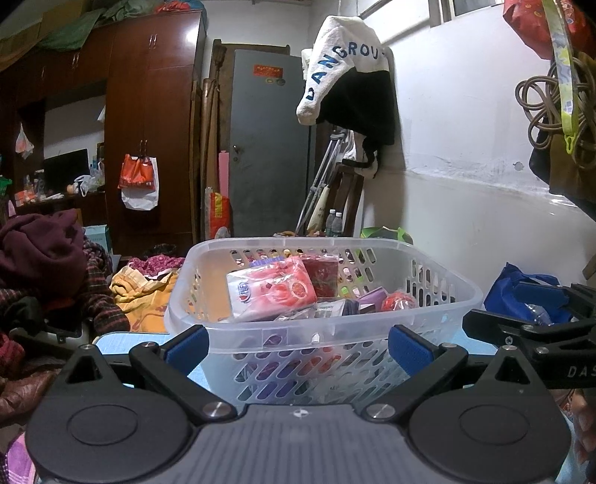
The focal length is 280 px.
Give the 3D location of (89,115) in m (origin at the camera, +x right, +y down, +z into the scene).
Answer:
(-2.081, -1.484, 1.868)

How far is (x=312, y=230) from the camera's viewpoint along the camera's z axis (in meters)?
1.835

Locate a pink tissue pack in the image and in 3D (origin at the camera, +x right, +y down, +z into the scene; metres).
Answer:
[272, 290], at (-0.023, 0.022, 0.239)

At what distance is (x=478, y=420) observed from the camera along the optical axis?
49 mm

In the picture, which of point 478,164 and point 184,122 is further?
point 184,122

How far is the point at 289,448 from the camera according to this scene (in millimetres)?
49

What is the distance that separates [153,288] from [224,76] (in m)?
2.215

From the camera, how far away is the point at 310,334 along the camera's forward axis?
0.576 ft

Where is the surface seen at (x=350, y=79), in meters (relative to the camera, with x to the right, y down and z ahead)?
(0.224, -0.807, 0.996)

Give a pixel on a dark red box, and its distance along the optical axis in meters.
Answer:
(321, 276), 0.323 meters

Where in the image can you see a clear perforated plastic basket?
(440, 283)

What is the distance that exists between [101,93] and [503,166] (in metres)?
3.041

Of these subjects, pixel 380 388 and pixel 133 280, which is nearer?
pixel 380 388

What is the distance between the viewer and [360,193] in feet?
5.055

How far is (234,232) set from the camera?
8.551 feet

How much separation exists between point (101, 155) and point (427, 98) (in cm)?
278.9

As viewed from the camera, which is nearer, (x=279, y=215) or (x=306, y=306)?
(x=306, y=306)

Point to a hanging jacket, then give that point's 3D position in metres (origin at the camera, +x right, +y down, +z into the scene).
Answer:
(350,82), at (0.227, -0.794, 1.005)

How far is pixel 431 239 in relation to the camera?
1014 millimetres

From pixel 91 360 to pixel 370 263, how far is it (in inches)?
13.80

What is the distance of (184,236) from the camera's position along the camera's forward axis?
7.194ft
